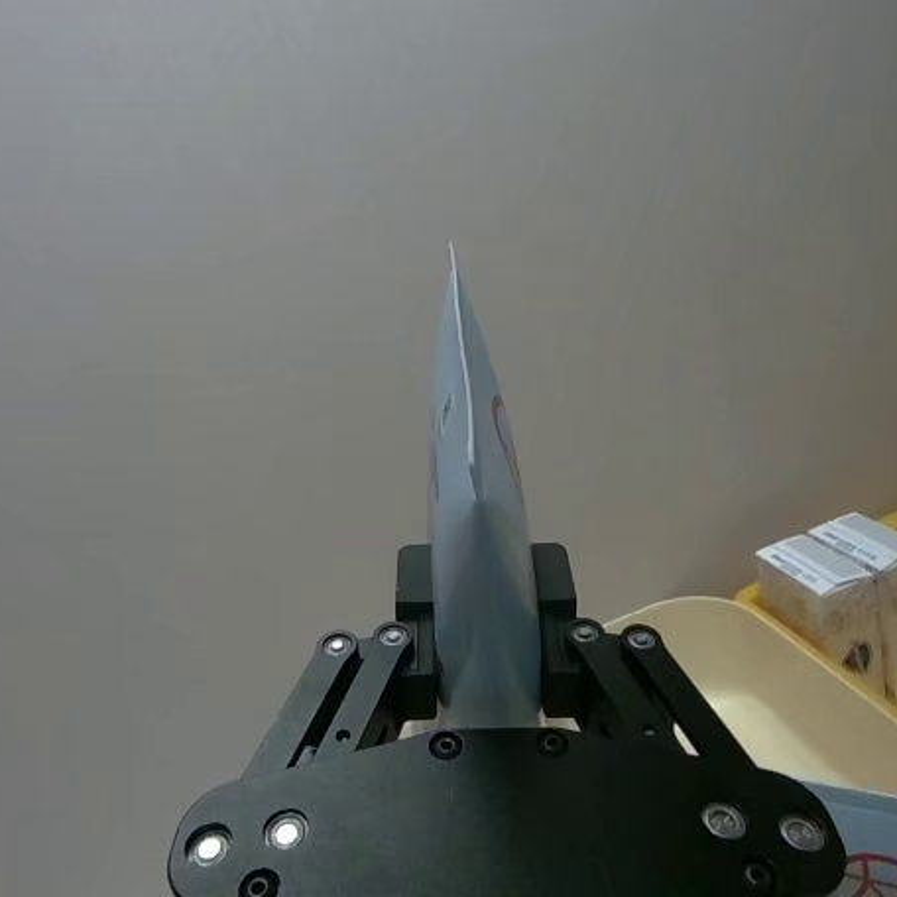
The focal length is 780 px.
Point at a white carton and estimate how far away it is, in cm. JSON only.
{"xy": [815, 591], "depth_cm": 42.9}
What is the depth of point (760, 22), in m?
0.422
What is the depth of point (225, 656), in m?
0.445
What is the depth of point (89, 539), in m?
0.408
